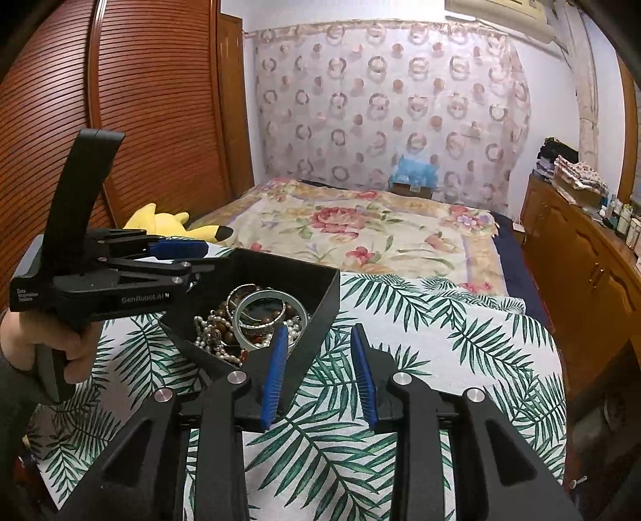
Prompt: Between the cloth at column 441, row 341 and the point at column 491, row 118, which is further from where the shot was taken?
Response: point at column 491, row 118

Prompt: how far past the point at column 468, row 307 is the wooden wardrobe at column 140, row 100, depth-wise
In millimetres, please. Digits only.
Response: 377

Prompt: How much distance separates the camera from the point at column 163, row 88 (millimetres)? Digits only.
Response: 700

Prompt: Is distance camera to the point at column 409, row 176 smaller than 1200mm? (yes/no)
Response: no

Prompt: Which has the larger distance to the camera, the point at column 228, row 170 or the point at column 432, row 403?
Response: point at column 228, row 170

